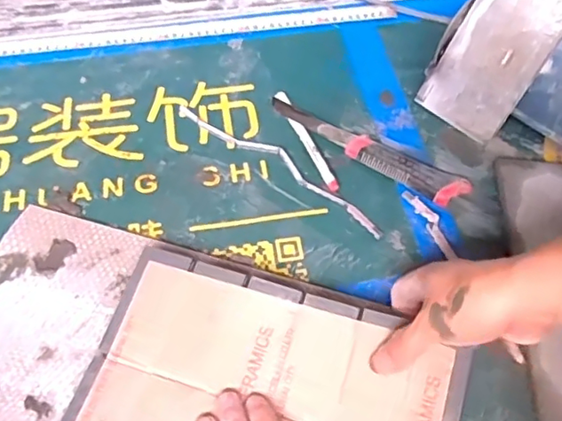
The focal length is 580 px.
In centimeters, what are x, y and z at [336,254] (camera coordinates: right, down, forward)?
(5.3, 4.2, 54.9)

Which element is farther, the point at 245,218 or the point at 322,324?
the point at 245,218

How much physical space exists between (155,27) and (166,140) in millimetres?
170

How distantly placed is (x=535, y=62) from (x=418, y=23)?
0.19 meters

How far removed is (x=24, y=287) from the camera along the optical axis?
525 mm

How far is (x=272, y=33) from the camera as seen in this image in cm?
70.0

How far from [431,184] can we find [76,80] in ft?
1.35

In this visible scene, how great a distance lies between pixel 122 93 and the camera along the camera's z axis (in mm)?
660

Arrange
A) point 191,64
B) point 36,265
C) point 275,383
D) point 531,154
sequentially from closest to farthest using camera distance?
1. point 275,383
2. point 36,265
3. point 531,154
4. point 191,64

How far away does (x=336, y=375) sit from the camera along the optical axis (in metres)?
0.45

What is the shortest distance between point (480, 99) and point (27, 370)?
1.647 feet

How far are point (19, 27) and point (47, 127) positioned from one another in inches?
6.51

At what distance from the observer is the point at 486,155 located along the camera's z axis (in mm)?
613

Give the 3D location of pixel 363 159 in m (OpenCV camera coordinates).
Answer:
(0.087, -0.054, 0.600)

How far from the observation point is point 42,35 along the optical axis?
0.70 m

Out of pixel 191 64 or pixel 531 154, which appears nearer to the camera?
pixel 531 154

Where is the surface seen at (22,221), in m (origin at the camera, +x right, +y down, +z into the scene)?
(-0.247, 0.010, 0.562)

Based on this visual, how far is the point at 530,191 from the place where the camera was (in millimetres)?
576

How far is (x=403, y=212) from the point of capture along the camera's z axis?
1.885 feet

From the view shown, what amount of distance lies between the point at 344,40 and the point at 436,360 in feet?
1.37

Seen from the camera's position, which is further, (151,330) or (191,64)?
(191,64)

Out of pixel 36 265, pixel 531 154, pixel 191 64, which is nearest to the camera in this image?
pixel 36 265

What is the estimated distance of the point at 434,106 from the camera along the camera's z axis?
2.080 ft
